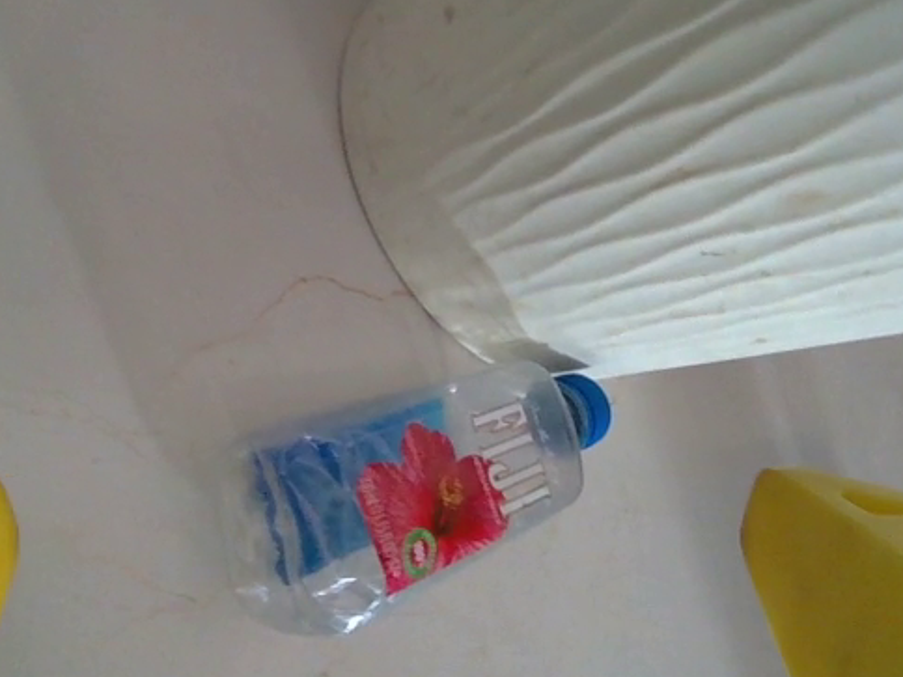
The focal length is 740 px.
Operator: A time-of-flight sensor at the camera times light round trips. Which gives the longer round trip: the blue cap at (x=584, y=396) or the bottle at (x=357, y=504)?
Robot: The blue cap.
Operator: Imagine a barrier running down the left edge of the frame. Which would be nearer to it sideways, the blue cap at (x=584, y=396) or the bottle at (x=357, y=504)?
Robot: The bottle.
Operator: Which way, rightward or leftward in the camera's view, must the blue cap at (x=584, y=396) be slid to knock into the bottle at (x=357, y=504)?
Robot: Leftward.
